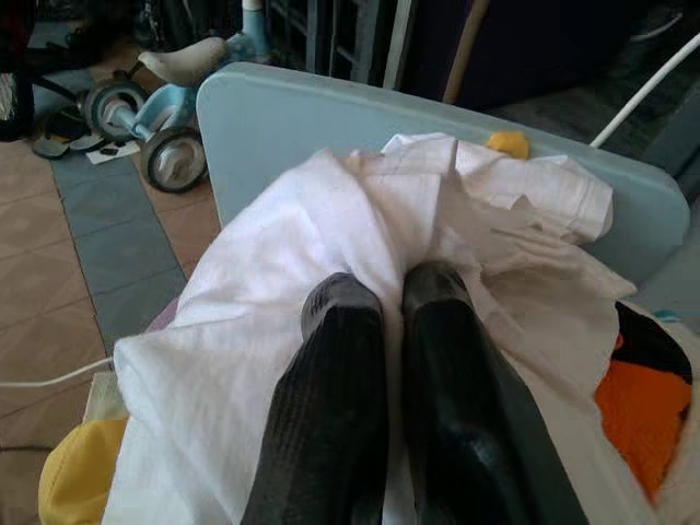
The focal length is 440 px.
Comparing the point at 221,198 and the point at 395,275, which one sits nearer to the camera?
the point at 395,275

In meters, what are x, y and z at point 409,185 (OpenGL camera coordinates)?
(0.013, 0.015, -0.094)

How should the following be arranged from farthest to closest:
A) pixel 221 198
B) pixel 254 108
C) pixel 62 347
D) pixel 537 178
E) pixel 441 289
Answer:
1. pixel 62 347
2. pixel 221 198
3. pixel 254 108
4. pixel 537 178
5. pixel 441 289

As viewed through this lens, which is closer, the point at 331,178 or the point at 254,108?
the point at 331,178

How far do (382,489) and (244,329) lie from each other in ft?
0.153

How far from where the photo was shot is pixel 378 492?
66mm

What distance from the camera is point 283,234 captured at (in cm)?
11.2

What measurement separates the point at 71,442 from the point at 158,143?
3.188 feet

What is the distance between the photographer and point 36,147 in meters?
1.149

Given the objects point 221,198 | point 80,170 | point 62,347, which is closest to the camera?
point 221,198

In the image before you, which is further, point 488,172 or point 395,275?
point 488,172

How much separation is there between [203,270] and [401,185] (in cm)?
7.3

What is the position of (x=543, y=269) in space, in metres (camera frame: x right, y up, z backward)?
(0.060, -0.005, -0.138)

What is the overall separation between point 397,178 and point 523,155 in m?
0.223

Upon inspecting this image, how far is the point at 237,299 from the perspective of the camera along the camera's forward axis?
111 millimetres

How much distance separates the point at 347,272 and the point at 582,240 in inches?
9.92

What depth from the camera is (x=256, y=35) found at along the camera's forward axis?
1.181m

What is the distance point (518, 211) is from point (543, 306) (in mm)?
103

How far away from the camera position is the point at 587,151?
29.9cm

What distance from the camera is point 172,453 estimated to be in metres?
0.083

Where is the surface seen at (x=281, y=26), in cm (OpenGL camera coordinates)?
(-19.9, 66.6, -129.7)

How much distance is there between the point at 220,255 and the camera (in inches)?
5.32

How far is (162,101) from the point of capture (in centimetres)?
114.5
